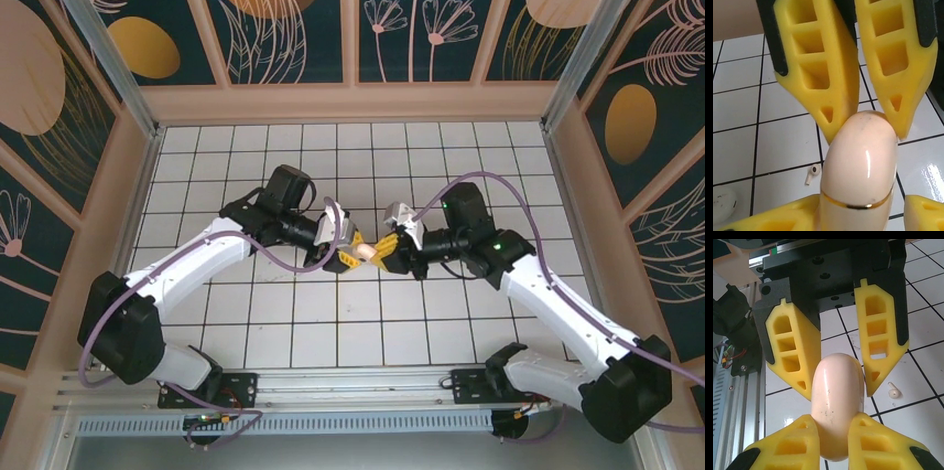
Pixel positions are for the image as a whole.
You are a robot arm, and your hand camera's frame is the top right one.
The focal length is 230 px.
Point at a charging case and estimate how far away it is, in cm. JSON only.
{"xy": [859, 197], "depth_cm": 6.3}
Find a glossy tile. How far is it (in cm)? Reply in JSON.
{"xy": [939, 176], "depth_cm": 31.6}
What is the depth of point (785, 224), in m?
0.069
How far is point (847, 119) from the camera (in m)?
0.087
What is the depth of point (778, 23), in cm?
8.4
